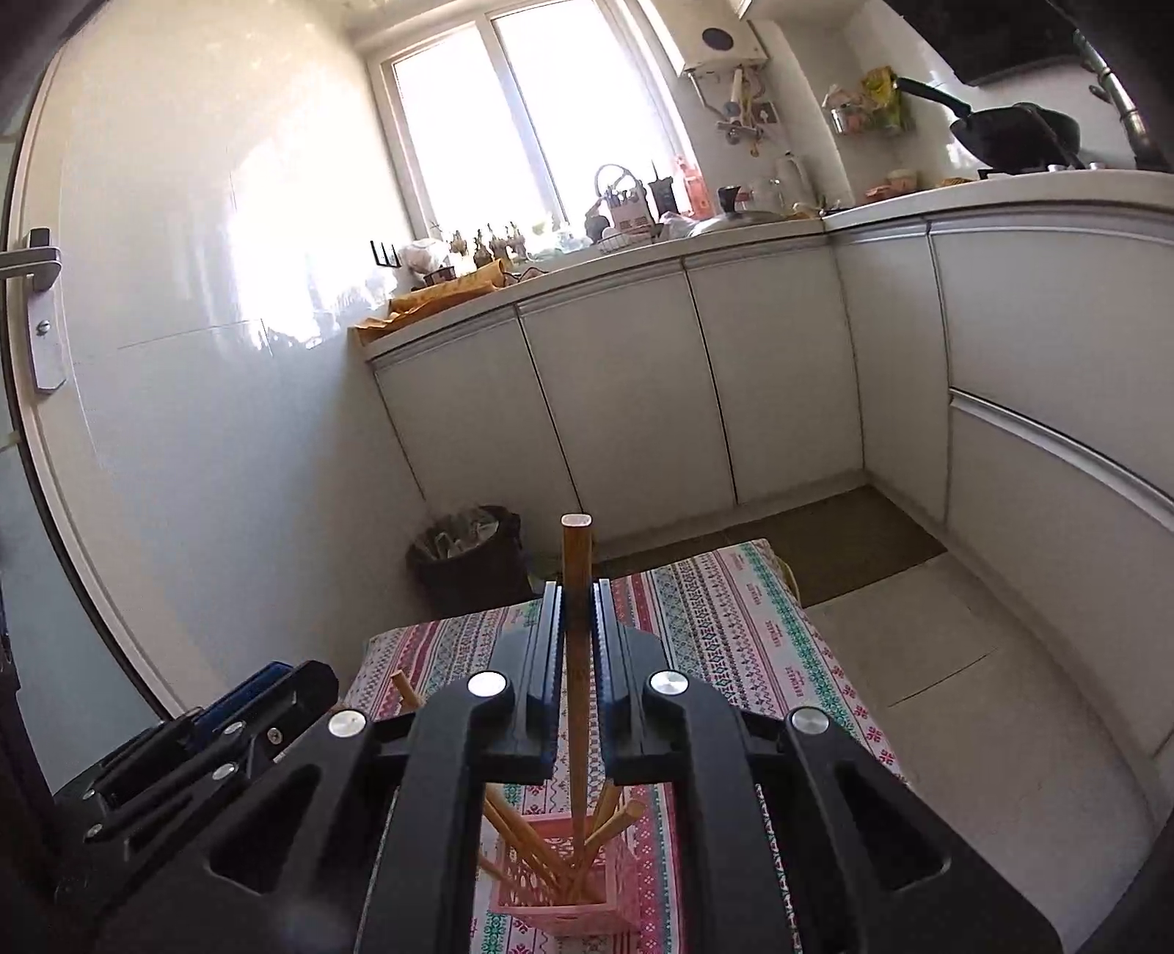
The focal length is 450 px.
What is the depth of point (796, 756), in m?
0.061
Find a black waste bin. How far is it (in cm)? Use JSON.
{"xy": [483, 577], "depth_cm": 98.2}
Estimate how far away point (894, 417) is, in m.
0.902
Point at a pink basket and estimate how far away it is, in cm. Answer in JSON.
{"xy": [613, 872], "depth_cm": 19.8}
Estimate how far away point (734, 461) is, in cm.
114.5
